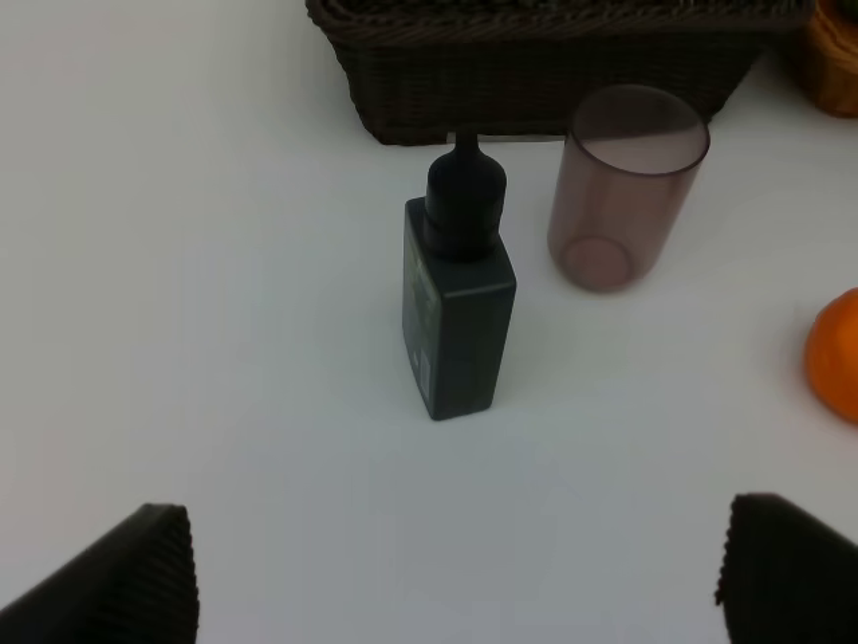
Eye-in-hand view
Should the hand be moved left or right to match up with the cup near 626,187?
right

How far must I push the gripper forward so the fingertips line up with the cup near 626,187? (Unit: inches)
11.1 inches

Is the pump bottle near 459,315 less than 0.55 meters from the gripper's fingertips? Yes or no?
yes

